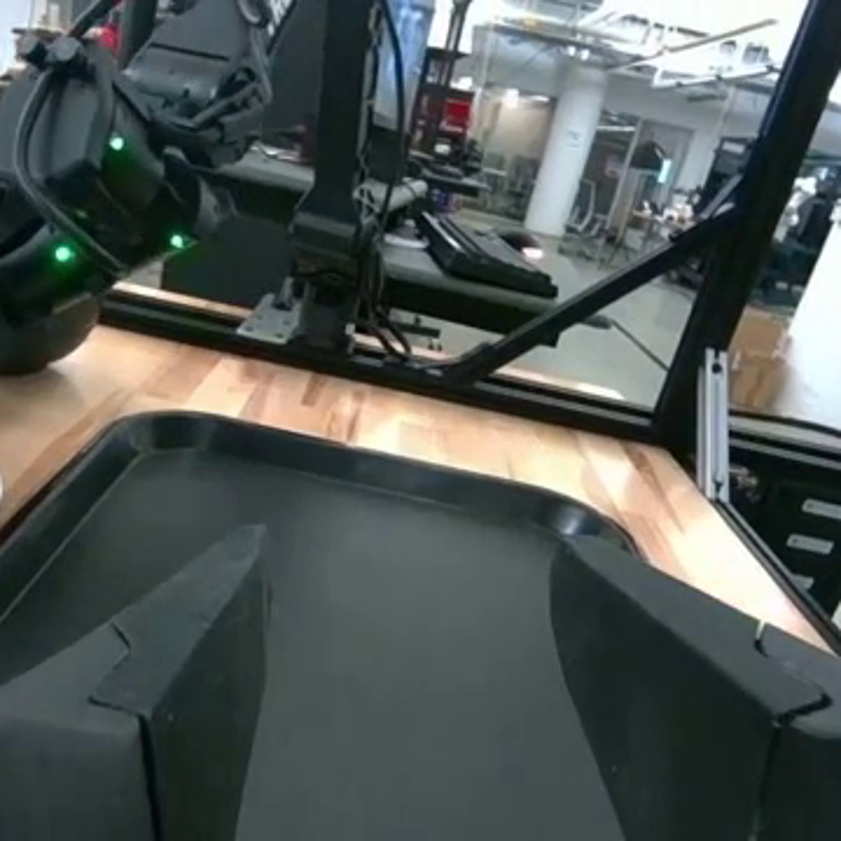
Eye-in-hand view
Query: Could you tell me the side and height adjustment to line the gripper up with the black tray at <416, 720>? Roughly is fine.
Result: Right: 2 cm, down: 20 cm.
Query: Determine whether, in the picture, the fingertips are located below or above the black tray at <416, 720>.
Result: Above.
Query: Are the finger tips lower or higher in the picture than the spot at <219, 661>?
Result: Higher.
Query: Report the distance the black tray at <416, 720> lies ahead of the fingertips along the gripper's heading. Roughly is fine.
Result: 20 cm.
